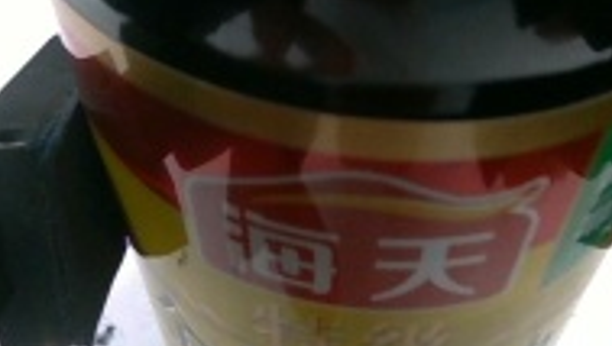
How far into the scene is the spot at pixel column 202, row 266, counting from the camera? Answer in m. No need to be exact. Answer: Maybe 0.06 m.
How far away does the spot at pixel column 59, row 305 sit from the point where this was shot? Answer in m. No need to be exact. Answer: Roughly 0.08 m.
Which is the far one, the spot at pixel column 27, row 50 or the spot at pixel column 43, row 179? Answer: The farther one is the spot at pixel column 27, row 50.
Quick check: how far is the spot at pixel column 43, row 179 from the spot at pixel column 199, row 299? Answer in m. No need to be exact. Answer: Close to 0.02 m.
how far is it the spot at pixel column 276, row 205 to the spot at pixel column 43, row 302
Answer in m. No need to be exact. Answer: Close to 0.04 m.
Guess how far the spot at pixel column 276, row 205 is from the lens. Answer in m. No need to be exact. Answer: Maybe 0.05 m.
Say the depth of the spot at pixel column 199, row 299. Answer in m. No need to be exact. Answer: About 0.06 m.
